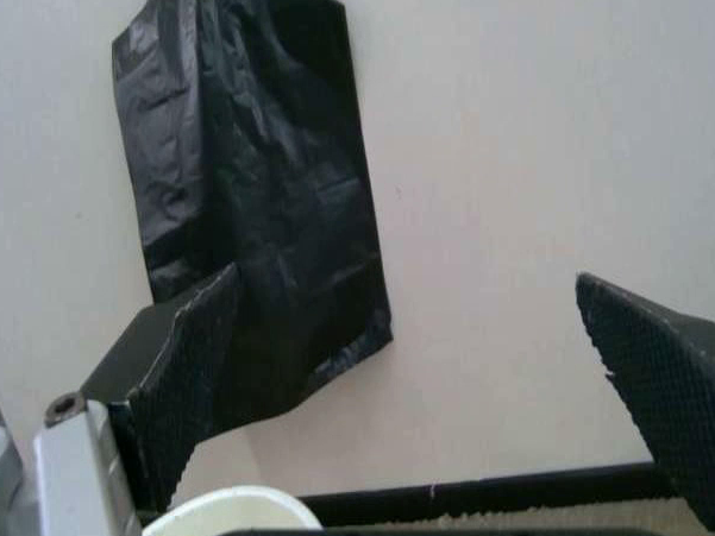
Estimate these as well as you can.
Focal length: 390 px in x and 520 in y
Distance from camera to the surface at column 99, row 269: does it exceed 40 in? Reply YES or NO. NO
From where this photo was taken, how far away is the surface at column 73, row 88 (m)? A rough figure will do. The camera sees the surface at column 73, row 88 at a depth of 0.56 m.
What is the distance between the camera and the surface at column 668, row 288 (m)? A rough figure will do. The z-distance from the camera to the surface at column 668, row 288 is 0.54 m.
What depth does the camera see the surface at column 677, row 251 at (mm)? From the viewpoint of this photo, the surface at column 677, row 251 is 524 mm away.
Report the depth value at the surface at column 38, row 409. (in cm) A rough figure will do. The surface at column 38, row 409 sits 71 cm from the camera.
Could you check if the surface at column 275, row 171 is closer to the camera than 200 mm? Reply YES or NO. NO
